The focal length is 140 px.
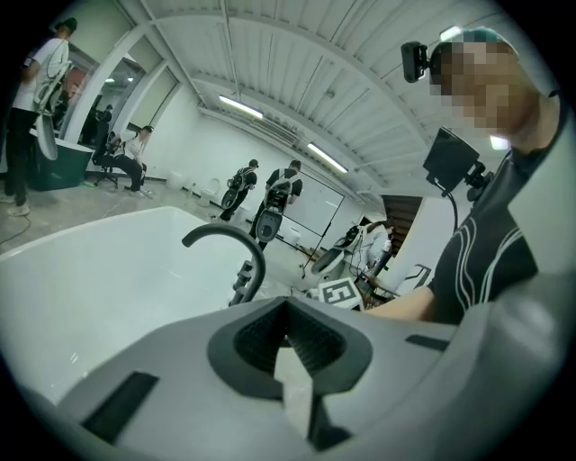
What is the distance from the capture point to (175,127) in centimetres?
241.5

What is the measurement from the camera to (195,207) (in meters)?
2.82

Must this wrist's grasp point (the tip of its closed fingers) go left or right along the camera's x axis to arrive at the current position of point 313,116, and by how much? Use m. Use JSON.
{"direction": "right", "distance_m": 0.551}

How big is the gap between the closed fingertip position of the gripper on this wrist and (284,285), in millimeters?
1843

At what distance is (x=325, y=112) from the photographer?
1.89 metres

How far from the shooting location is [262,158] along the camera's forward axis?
141.66 inches

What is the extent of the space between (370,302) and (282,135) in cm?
415.9

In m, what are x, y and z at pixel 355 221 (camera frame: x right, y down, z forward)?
(2.550, -0.314, 4.543)

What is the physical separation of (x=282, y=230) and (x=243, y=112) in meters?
3.61

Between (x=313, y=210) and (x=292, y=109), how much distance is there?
2122mm

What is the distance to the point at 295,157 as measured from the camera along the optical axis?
3.57m

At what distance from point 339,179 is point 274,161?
2.05 meters

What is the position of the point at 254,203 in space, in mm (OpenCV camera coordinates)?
(-903, -785, 3873)

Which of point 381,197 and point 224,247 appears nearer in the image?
point 224,247

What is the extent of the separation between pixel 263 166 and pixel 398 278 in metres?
4.28

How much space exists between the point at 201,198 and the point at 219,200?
0.64 m

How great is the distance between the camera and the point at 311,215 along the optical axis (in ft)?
8.00

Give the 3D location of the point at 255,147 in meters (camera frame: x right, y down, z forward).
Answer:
(-0.859, -2.404, 3.491)

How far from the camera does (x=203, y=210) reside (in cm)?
297.3

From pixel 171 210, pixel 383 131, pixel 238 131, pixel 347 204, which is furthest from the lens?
pixel 347 204

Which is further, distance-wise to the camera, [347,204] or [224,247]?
[347,204]

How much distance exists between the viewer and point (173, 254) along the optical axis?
2.689ft

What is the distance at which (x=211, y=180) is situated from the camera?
325.5 cm

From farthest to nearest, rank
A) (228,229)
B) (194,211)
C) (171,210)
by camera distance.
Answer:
(194,211) → (171,210) → (228,229)

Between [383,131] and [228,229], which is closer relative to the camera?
[228,229]

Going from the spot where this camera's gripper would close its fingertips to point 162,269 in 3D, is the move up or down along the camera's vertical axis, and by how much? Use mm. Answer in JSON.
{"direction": "down", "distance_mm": 221}

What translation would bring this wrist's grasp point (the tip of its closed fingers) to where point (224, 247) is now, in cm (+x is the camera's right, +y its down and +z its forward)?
(-44.8, 6.7, 82.5)
